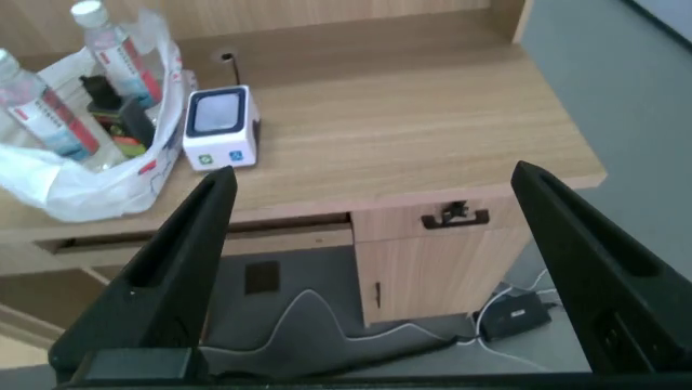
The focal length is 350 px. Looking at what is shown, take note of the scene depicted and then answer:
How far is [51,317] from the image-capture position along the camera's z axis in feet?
2.80

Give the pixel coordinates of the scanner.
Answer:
(221, 128)

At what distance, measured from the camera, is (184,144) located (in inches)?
18.16
